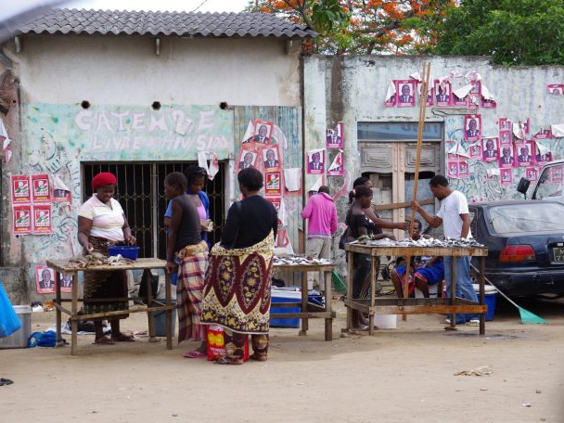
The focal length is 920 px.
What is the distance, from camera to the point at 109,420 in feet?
18.9

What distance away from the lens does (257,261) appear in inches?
315

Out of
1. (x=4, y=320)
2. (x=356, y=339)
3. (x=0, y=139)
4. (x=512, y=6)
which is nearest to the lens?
(x=4, y=320)

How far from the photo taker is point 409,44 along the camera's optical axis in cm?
2703

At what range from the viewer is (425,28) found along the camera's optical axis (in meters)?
24.5

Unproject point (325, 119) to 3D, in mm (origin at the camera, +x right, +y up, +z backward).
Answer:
(699, 1496, -14991)

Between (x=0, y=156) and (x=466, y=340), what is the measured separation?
25.5ft

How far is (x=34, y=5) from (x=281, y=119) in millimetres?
12620

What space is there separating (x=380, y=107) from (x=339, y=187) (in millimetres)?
1518

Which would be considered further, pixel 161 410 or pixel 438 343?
pixel 438 343

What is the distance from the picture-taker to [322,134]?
1495cm

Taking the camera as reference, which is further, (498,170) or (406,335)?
(498,170)

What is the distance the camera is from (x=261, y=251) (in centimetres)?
800

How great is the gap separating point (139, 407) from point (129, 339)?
360 centimetres

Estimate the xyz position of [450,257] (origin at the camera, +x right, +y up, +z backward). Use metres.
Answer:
(1.91, -0.52, -10.52)

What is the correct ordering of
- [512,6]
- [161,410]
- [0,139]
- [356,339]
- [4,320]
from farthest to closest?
1. [512,6]
2. [0,139]
3. [356,339]
4. [4,320]
5. [161,410]

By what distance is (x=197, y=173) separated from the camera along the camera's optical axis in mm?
9547

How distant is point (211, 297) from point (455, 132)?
8.53 metres

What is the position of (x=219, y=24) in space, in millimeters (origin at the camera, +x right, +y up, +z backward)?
(-984, 2938, -14523)

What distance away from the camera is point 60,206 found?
45.9 ft

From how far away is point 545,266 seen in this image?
1099 cm

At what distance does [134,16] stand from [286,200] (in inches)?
153

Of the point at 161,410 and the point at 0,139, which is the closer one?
the point at 161,410
